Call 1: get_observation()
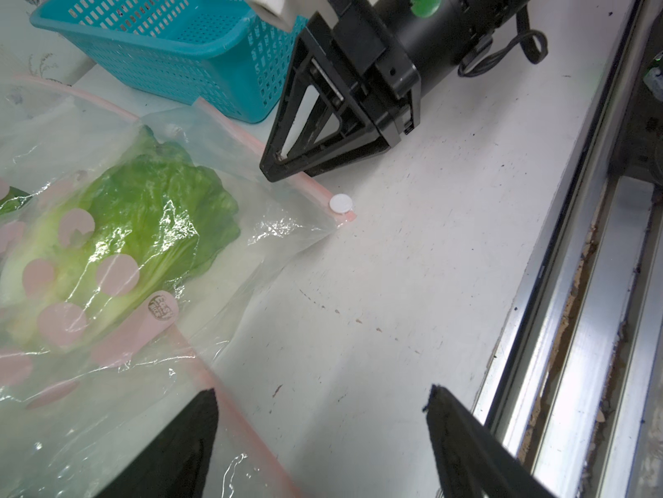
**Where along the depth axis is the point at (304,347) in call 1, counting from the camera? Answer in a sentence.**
Its depth is about 0.219 m.

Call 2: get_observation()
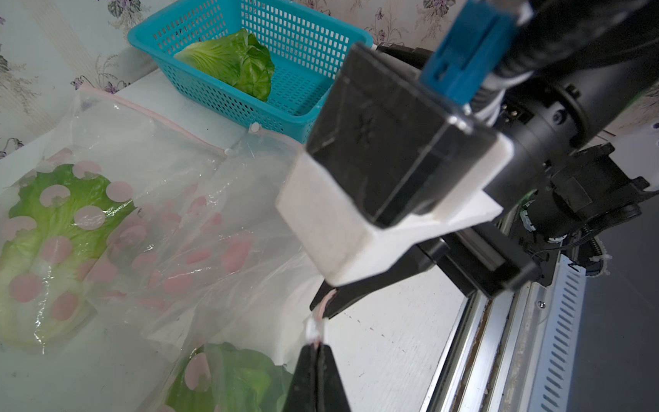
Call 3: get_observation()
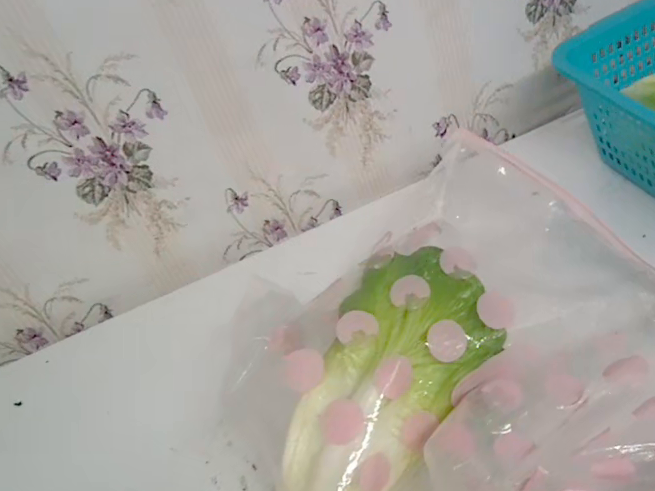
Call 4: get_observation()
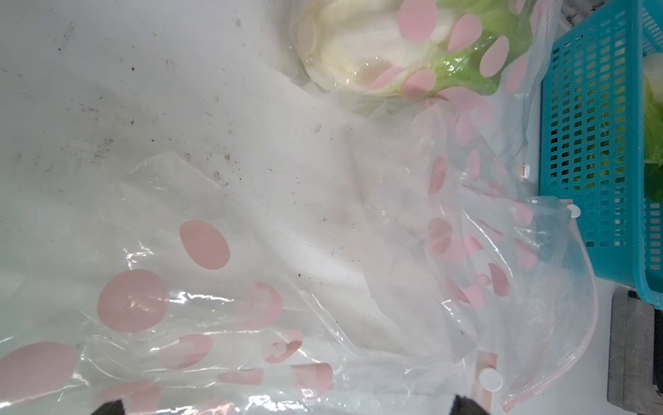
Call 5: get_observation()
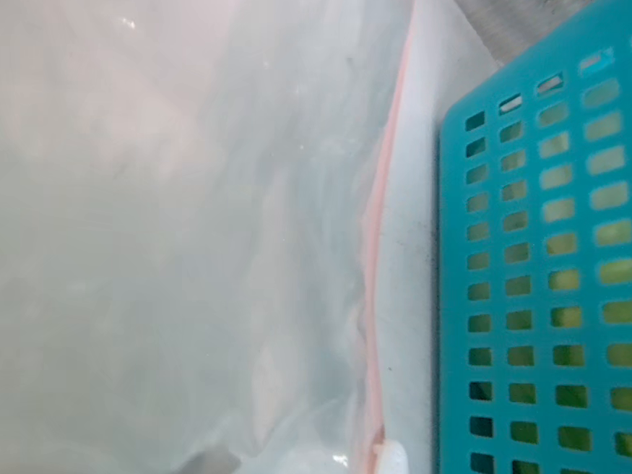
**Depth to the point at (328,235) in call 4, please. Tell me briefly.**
0.268 m.

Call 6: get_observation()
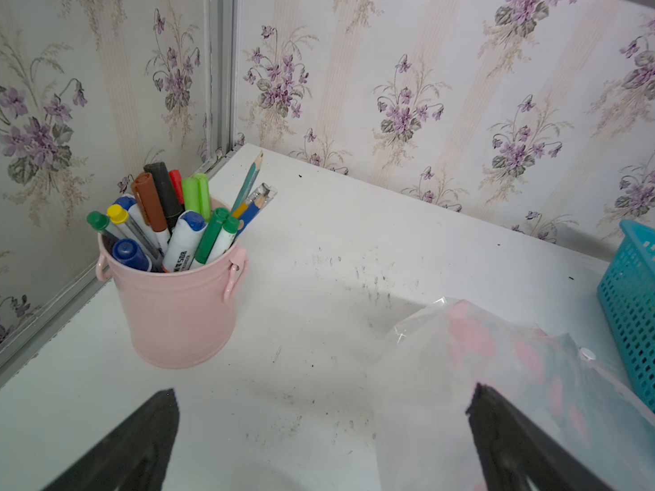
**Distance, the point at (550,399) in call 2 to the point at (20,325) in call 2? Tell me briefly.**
Looks like 0.598 m.

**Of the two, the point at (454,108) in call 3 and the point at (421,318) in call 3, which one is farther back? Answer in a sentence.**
It would be the point at (454,108) in call 3.

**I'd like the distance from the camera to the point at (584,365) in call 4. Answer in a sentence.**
I'd say 0.531 m.

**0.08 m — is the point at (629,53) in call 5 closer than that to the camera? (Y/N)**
N

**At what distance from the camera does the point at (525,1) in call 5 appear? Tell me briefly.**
About 0.313 m.

